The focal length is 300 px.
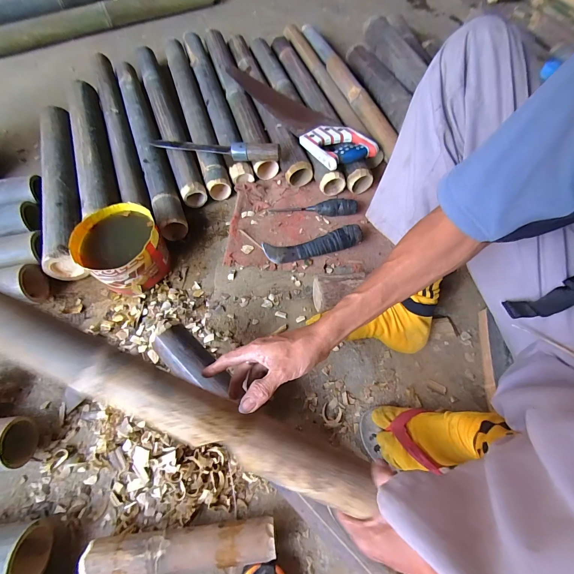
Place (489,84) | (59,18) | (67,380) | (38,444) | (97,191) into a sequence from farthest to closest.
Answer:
(59,18) > (97,191) > (38,444) > (489,84) > (67,380)

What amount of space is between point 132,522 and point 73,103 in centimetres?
92.2

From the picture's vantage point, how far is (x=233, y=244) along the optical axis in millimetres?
644

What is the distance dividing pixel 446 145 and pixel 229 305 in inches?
17.45

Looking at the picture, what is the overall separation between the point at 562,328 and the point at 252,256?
498 mm

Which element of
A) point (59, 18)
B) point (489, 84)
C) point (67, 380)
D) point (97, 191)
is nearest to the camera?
point (67, 380)

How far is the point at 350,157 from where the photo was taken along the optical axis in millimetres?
644

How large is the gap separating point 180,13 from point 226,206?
931mm

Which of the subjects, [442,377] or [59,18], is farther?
[59,18]

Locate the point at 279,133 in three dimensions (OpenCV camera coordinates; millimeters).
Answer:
(-18, -368, 721)

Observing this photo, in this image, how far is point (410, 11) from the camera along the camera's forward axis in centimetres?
101.6

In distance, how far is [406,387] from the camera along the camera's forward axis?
20.86 inches

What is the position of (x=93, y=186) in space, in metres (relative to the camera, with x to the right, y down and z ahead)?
(-0.402, -0.210, 0.627)

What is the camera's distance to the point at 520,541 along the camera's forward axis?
0.391 feet

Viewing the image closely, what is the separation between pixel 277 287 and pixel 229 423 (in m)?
0.330

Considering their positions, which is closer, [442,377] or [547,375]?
[547,375]

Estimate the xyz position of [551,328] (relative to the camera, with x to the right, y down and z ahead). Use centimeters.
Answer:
(30.1, 4.8, 34.4)

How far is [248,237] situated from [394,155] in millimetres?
323

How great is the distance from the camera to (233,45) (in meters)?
0.909

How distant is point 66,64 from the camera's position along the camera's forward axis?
94.5 cm

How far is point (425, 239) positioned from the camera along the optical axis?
1.068 feet

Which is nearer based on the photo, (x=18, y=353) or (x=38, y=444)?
(x=18, y=353)

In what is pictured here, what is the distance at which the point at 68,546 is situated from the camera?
16.57 inches
